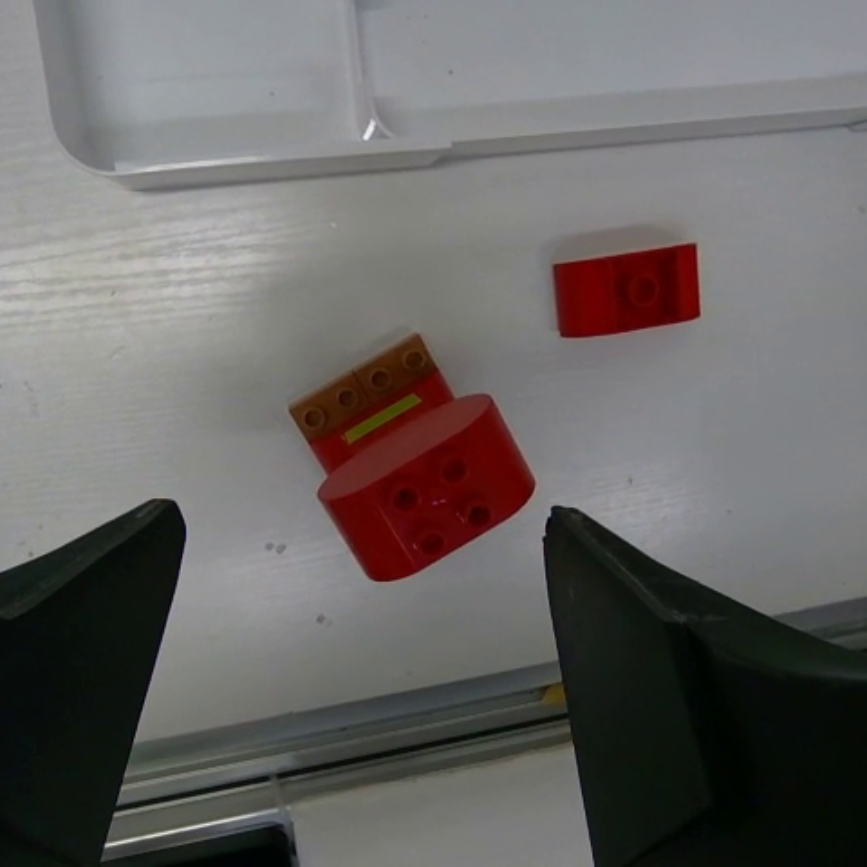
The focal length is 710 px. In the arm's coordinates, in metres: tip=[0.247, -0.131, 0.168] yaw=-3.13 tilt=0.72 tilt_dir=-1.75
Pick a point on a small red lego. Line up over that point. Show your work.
Small red lego: pixel (633, 289)
Going straight down, the gripper lands at: (311, 418)
Offset right in the picture ≈ 0.134 m
Offset up in the picture ≈ 0.053 m
Picture right, in the arm's axes = (cos(yaw), sin(yaw)) = (cos(-3.13), sin(-3.13)) = (-1.000, -0.012)
Picture up, in the arm's axes = (-sin(yaw), cos(yaw)) = (0.012, -1.000)
Move = offset right * picture right + offset up * picture up = 0.134 * (-1.000, -0.012) + 0.053 * (0.012, -1.000) = (-0.133, -0.055) m
New position = tip + move = (0.247, -0.131) + (-0.133, -0.055) = (0.114, -0.186) m
Distance to move = sqrt((-0.133)^2 + (-0.055)^2) = 0.144 m
Already lined up (within 0.02 m)? 0.144 >= 0.02, so no
